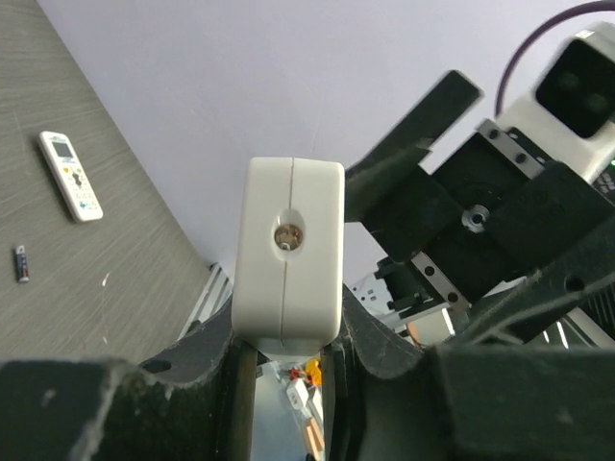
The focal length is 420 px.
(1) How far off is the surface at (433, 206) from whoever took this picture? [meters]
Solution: Along the camera's viewing axis, the surface at (433, 206) is 0.242 m out.
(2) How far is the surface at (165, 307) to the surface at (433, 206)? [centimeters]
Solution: From the surface at (165, 307) to the surface at (433, 206) it is 55.3 cm.
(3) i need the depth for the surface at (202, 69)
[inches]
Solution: The surface at (202, 69) is at a depth of 30.6 in.
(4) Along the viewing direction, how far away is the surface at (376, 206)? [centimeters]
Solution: The surface at (376, 206) sits 25.4 cm from the camera.
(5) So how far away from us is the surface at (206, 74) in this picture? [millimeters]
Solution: The surface at (206, 74) has a depth from the camera of 781 mm.
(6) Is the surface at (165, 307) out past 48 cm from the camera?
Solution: Yep.
